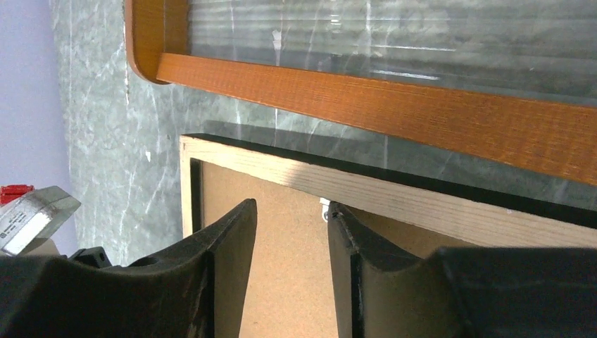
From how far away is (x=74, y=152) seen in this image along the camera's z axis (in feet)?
1.632

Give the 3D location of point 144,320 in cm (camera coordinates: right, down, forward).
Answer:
(-2.8, 2.7, 5.3)

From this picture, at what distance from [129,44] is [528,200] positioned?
0.247 m

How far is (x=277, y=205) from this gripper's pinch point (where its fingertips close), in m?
0.035

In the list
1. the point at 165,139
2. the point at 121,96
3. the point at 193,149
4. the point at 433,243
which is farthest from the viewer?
the point at 121,96

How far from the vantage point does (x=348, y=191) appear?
0.450 ft

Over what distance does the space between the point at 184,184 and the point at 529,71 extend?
8.36 inches

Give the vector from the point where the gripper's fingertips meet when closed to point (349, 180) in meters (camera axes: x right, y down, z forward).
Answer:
(0.026, -0.013, -0.014)

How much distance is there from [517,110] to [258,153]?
11.9cm

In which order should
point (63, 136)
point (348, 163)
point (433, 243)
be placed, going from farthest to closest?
point (63, 136) > point (348, 163) > point (433, 243)

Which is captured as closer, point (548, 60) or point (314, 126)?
point (548, 60)

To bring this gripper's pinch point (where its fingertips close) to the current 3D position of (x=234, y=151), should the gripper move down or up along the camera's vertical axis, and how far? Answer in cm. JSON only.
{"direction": "up", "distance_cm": 2.8}

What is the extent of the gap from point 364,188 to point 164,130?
220mm

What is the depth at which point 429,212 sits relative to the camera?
116mm

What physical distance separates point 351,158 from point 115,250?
1.361ft

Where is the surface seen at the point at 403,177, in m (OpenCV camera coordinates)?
(0.043, 0.004, 0.130)

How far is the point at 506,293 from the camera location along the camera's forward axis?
31 millimetres

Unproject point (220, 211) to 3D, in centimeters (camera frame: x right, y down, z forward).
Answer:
(-6.0, 3.1, 21.7)

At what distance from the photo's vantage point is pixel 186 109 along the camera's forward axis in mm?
251

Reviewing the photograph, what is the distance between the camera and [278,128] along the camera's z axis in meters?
0.186

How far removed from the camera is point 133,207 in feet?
1.174

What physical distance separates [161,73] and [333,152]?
0.145 meters

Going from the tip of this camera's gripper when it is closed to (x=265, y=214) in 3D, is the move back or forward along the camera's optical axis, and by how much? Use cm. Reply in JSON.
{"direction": "forward", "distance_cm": 4.0}

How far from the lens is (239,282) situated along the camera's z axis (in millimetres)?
111

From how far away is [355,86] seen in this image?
13.0 centimetres

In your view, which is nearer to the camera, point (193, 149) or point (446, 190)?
point (446, 190)

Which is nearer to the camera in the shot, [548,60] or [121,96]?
[548,60]
